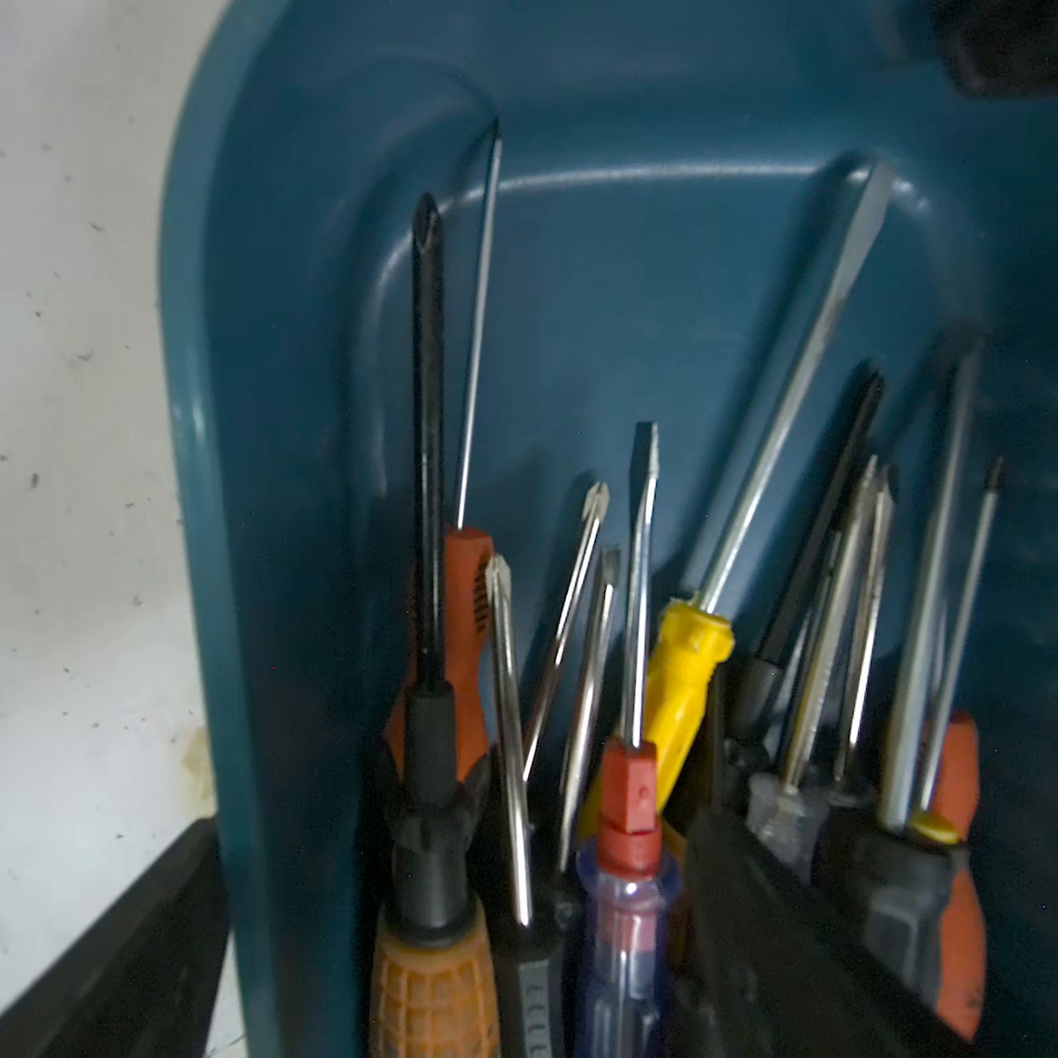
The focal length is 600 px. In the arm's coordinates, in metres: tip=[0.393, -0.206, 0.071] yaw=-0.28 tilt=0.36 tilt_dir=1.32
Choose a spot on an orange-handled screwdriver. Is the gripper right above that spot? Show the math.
Orange-handled screwdriver: pixel (431, 989)
Spot straight below the gripper: (468, 706)
Offset right in the picture ≈ -0.005 m
Offset up in the picture ≈ -0.016 m
Picture right, in the arm's axes = (cos(yaw), sin(yaw)) = (cos(-0.28), sin(-0.28)) = (0.961, -0.276)
Picture up, in the arm's axes = (-sin(yaw), cos(yaw)) = (0.276, 0.961)
Move = offset right · picture right + offset up · picture up = -0.005 · (0.961, -0.276) + (-0.016) · (0.276, 0.961) = (-0.009, -0.014) m
Goal = tip + move = (0.393, -0.206) + (-0.009, -0.014) = (0.384, -0.220) m
Length of the move = √((-0.009)² + (-0.014)²) = 0.017 m
Lined up (within 0.02 m)? 0.017 < 0.02, so yes
